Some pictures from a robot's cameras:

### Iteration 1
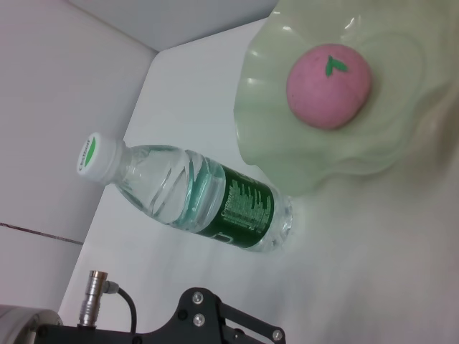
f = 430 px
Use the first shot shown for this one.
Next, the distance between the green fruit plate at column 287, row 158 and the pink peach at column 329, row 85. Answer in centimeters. Somewhere around 6.7 cm.

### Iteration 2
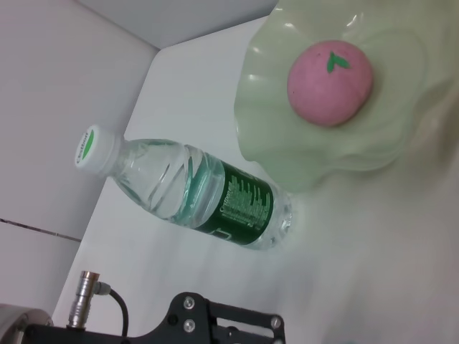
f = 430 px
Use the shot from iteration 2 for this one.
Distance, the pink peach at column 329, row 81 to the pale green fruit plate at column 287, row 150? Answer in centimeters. About 6.6 cm, straight-line.
